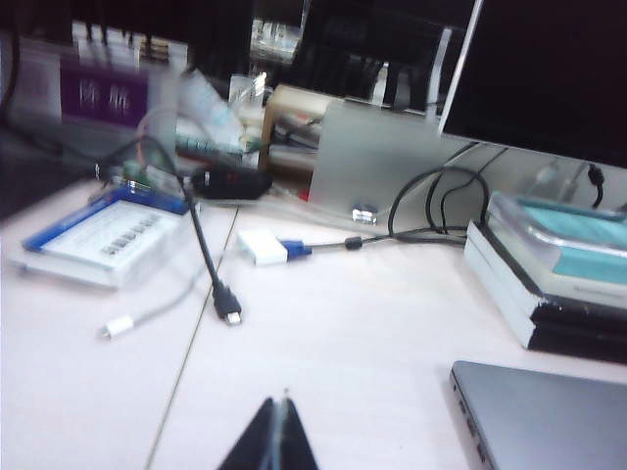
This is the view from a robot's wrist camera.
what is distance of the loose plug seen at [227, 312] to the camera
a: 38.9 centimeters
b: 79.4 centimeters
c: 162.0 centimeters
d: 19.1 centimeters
a
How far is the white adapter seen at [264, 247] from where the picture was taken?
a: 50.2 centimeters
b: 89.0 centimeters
a
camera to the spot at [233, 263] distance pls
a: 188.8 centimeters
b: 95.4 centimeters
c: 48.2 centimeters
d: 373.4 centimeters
c
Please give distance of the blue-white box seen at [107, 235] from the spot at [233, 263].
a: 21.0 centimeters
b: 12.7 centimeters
b
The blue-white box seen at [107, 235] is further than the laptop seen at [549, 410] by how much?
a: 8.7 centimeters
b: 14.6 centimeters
a
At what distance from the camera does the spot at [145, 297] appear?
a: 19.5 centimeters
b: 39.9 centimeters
b
